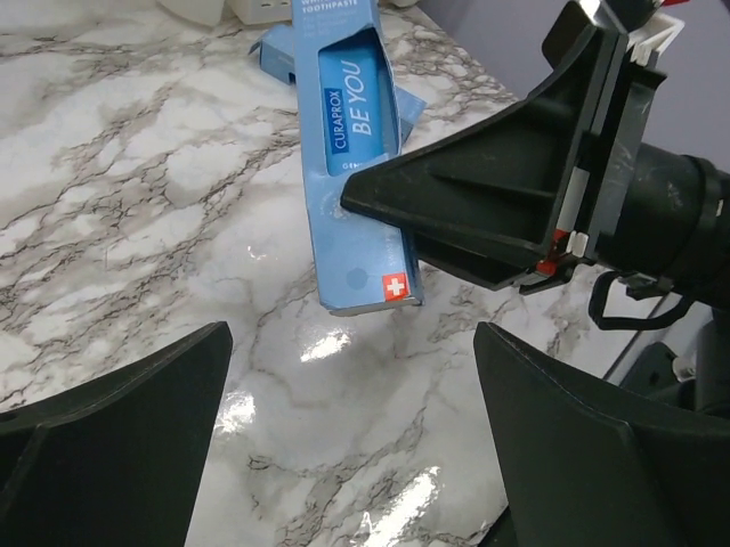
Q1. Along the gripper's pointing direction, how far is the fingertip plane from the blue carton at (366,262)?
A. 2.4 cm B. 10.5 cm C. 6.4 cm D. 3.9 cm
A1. D

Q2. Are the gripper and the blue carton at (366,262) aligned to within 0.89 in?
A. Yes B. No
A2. A

